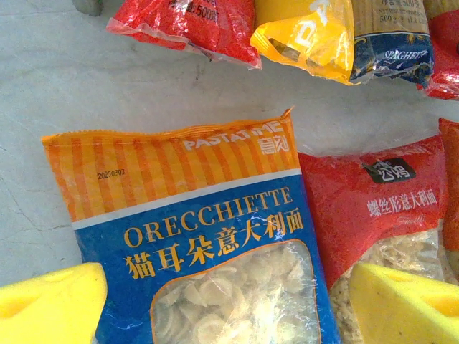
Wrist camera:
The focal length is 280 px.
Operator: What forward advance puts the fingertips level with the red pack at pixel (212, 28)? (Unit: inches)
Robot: 4.3 inches ahead.
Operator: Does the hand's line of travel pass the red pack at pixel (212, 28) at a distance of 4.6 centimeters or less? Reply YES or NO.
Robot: NO
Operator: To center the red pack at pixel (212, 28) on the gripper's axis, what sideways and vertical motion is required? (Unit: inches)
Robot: Move 0.3 inches left and 3.0 inches up.
